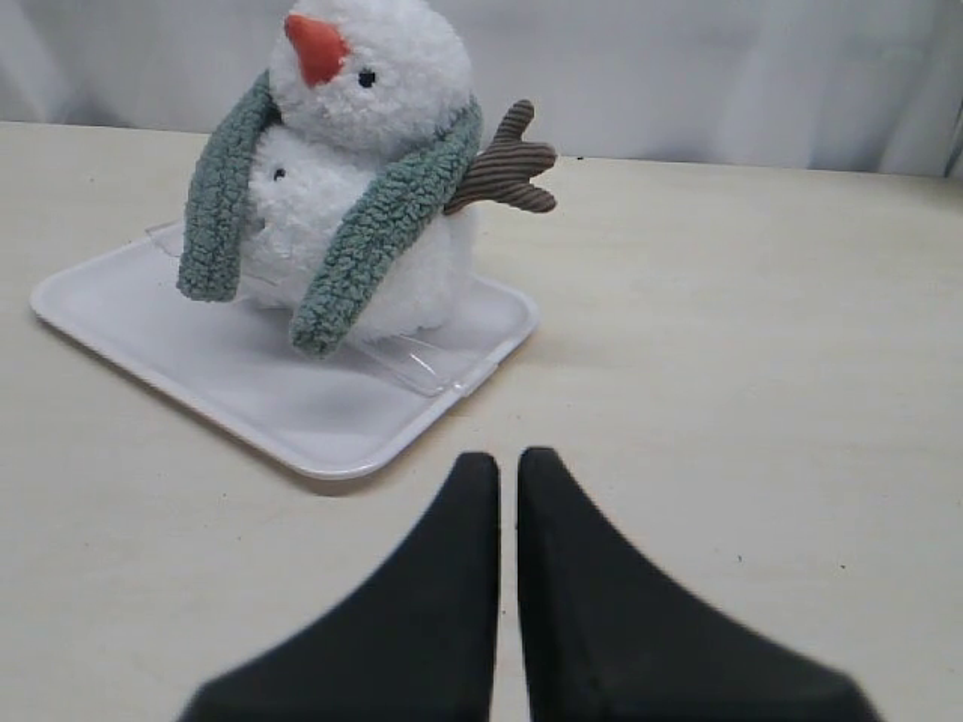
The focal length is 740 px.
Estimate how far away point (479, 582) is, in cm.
7.7
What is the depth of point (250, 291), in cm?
43.0
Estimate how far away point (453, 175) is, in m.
0.38
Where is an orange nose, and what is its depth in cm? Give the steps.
Position in the image: (319, 44)
Opposite edges: (296, 53), (340, 36)
Apparent size = sqrt((340 - 296)**2 + (53 - 36)**2) = 47 px
Real size ~ 2.3 cm
Distance = focal length * real size / apparent size = 740 * 2.3 / 47 = 36.2 cm
